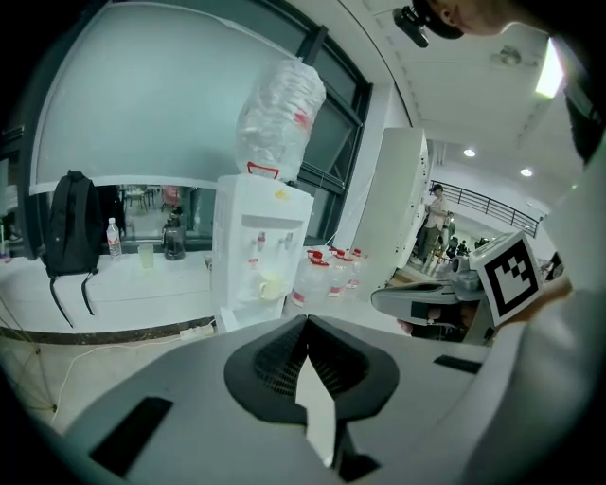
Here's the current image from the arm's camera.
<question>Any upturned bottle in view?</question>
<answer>Yes</answer>
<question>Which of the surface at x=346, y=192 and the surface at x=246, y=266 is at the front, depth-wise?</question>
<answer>The surface at x=246, y=266</answer>
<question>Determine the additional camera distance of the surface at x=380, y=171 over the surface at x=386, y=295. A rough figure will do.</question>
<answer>44 inches</answer>
